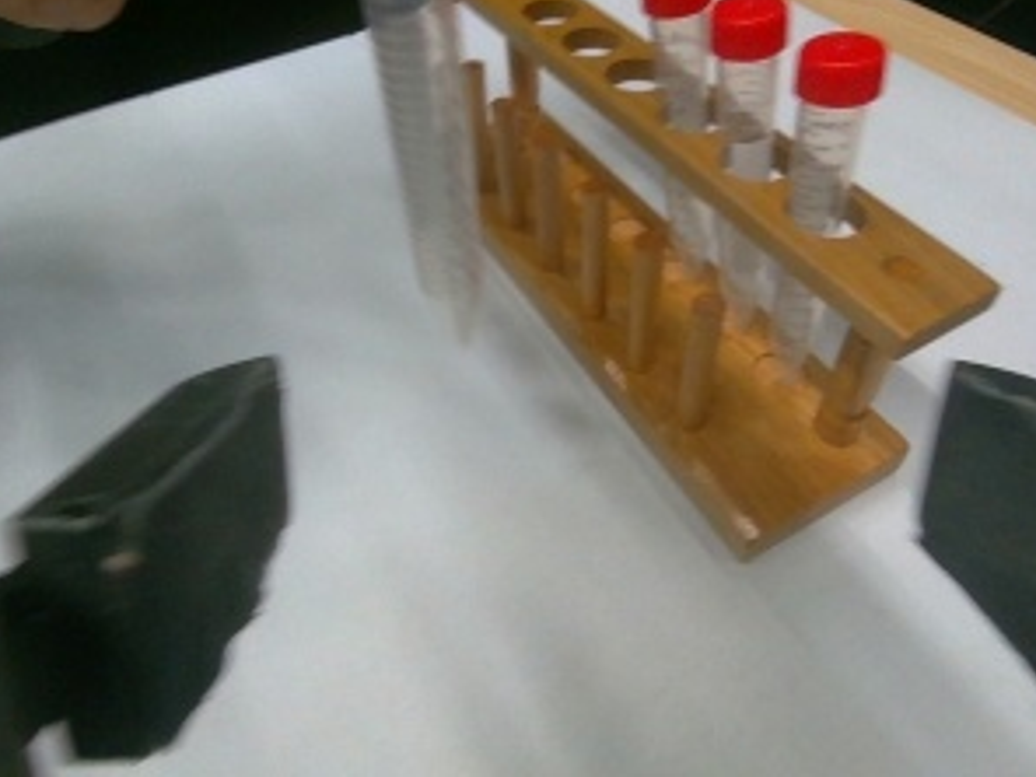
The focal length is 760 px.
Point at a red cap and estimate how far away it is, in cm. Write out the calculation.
Pixel: (841, 64)
Endpoints: (799, 70), (883, 70)
Size in pixels = 883 − 799 = 84 px
Actual size ≈ 1.9 cm
Distance from the camera = focal length × actual size / size in pixels = 760 × 1.9 / 84 = 17.2 cm
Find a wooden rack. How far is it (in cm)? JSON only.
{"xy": [771, 442], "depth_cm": 24.8}
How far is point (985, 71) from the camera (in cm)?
45.3
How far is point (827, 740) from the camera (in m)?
0.203
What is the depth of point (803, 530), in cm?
24.4
